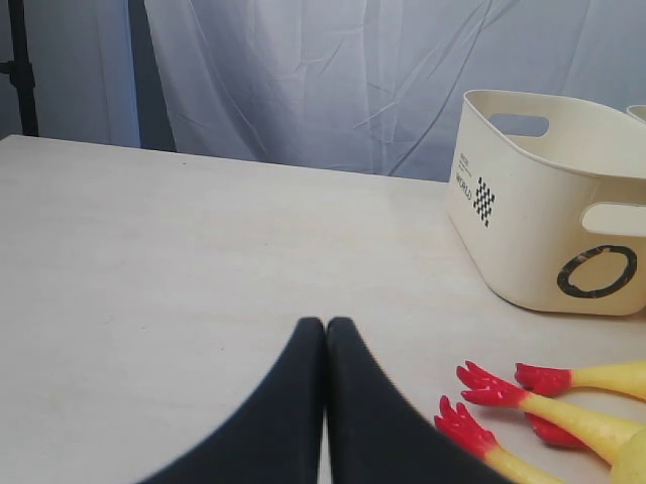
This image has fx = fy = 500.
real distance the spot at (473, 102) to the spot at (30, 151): 558 millimetres
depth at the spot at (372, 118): 814 millimetres
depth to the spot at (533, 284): 444 millimetres
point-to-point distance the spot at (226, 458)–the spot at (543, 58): 808 millimetres
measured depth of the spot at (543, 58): 746 millimetres
